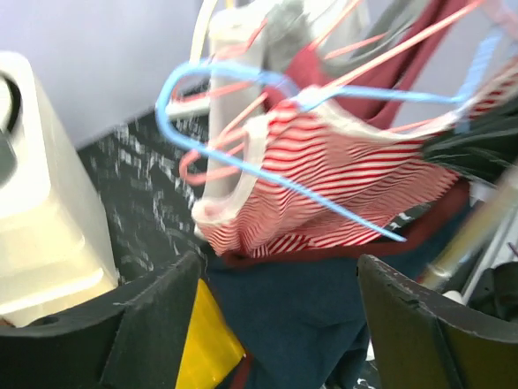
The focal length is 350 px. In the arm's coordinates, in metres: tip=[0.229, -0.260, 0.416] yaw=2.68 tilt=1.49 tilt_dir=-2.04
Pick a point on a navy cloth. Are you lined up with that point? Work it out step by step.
Navy cloth: at (295, 314)
Where the gripper would land if it went straight down: (247, 386)
Error right in the picture ≈ 0.049 m
Error up in the picture ≈ 0.074 m
Picture right, in the arm's axes = (cos(yaw), sin(yaw)) = (cos(2.68), sin(2.68)) = (-0.895, 0.445)
Picture up, in the arm's axes = (-sin(yaw), cos(yaw)) = (-0.445, -0.895)
Move = error right · picture right + error up · picture up = 0.049 · (-0.895, 0.445) + 0.074 · (-0.445, -0.895) = (-0.077, -0.044) m
New position = tip + move = (0.229, -0.260) + (-0.077, -0.044) = (0.152, -0.304) m
Distance to move = √((-0.077)² + (-0.044)²) = 0.089 m
Lined up (within 0.02 m)? 0.089 ≥ 0.02, so no
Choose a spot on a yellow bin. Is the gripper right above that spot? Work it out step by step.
Yellow bin: at (213, 353)
Where the gripper would land if it went straight down: (247, 386)
Error right in the picture ≈ -0.050 m
Error up in the picture ≈ 0.058 m
Picture right, in the arm's axes = (cos(yaw), sin(yaw)) = (cos(2.68), sin(2.68)) = (-0.895, 0.445)
Picture up, in the arm's axes = (-sin(yaw), cos(yaw)) = (-0.445, -0.895)
Move = error right · picture right + error up · picture up = -0.050 · (-0.895, 0.445) + 0.058 · (-0.445, -0.895) = (0.019, -0.074) m
New position = tip + move = (0.229, -0.260) + (0.019, -0.074) = (0.248, -0.334) m
Distance to move = √(0.019² + (-0.074)²) = 0.076 m
Lined up (within 0.02 m)? 0.076 ≥ 0.02, so no
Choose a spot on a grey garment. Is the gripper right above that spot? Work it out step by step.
Grey garment: at (287, 28)
Where the gripper would land if it went straight down: (247, 386)
Error right in the picture ≈ 0.004 m
Error up in the picture ≈ 0.222 m
Picture right, in the arm's axes = (cos(yaw), sin(yaw)) = (cos(2.68), sin(2.68)) = (-0.895, 0.445)
Picture up, in the arm's axes = (-sin(yaw), cos(yaw)) = (-0.445, -0.895)
Move = error right · picture right + error up · picture up = 0.004 · (-0.895, 0.445) + 0.222 · (-0.445, -0.895) = (-0.102, -0.197) m
New position = tip + move = (0.229, -0.260) + (-0.102, -0.197) = (0.127, -0.457) m
Distance to move = √((-0.102)² + (-0.197)²) = 0.222 m
Lined up (within 0.02 m)? 0.222 ≥ 0.02, so no
